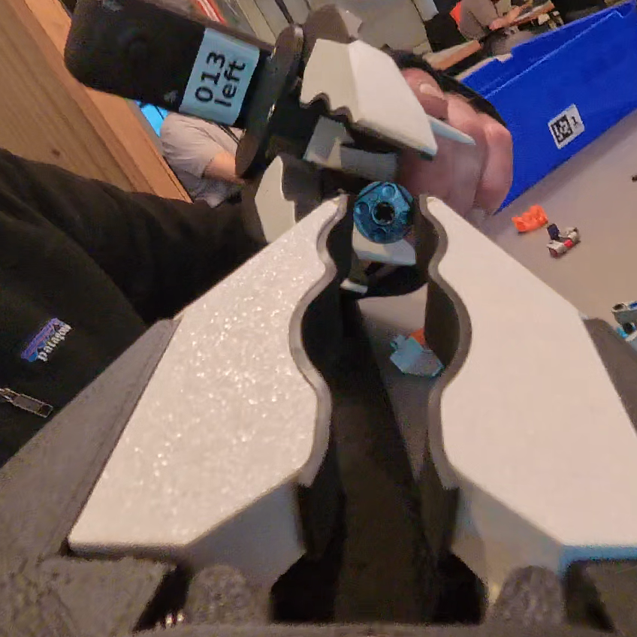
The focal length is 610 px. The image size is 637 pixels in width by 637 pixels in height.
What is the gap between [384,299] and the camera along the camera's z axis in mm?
532

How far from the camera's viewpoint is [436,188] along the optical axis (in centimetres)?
25.9

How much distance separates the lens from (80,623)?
0.204 ft

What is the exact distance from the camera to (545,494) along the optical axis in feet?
0.223

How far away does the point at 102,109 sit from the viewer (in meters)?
0.857

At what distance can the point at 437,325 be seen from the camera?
105 mm
